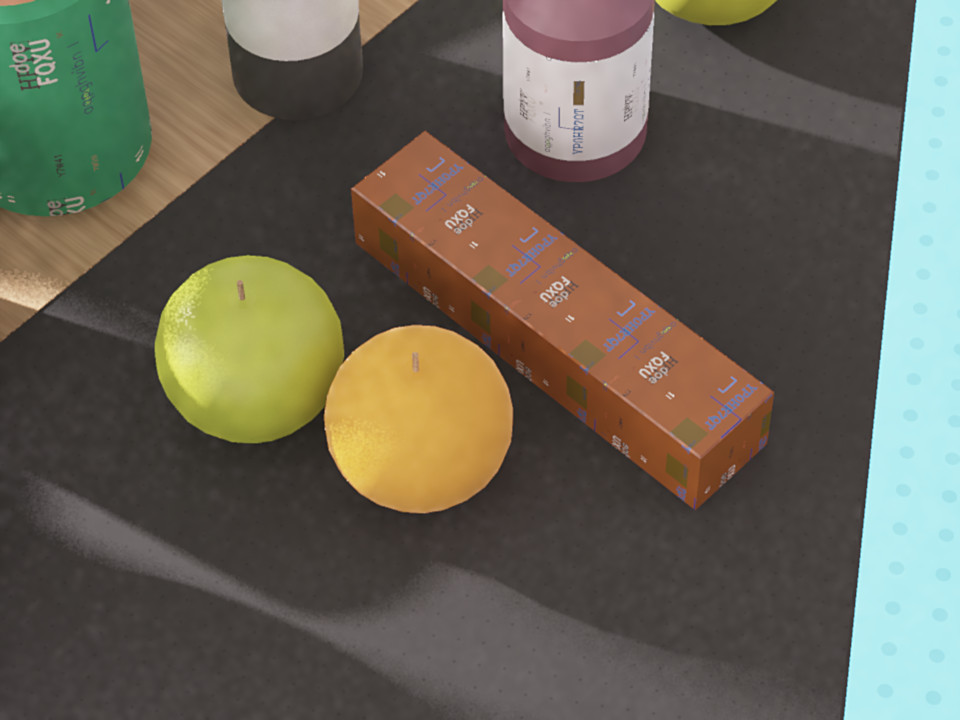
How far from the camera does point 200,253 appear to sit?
1.13 m

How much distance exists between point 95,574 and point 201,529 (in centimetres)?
4.6

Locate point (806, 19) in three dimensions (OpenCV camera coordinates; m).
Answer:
(0.151, -0.158, 1.208)

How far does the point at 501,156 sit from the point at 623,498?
0.19 metres

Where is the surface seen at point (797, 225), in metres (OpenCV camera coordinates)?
(0.139, -0.059, 1.139)

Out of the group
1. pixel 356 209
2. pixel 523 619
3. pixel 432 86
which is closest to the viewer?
pixel 523 619

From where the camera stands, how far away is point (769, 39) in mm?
1201

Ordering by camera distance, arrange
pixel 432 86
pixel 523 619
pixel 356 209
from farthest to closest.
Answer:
pixel 432 86
pixel 356 209
pixel 523 619

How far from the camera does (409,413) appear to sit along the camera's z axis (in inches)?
39.57

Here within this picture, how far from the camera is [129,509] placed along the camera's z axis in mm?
1059

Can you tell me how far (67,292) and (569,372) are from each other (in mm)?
226

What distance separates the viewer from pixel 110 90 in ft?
3.60

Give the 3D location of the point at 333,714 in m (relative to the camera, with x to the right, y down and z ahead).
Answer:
(-0.056, 0.137, 1.004)

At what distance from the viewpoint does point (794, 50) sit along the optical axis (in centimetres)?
119.7

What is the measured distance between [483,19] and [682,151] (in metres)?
0.12

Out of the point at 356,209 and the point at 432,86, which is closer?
the point at 356,209

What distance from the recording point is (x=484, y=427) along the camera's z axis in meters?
1.01

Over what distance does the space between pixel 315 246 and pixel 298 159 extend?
5.0 centimetres

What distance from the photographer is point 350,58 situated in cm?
116.4

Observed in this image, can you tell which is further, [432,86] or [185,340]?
[432,86]

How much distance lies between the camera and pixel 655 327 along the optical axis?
105.9 cm

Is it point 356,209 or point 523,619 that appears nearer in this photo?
point 523,619

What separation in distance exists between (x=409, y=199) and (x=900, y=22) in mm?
264
